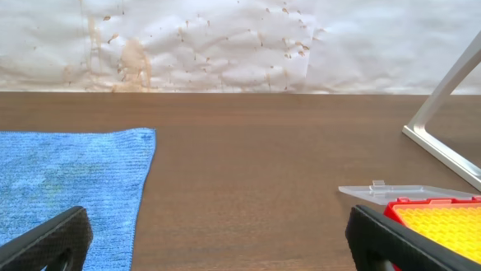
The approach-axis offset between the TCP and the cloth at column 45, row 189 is 175 mm.
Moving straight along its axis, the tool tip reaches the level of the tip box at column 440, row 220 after 129 mm.
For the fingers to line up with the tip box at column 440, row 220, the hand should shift 212 mm to the right.
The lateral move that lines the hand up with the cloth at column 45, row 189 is 221 mm to the left.
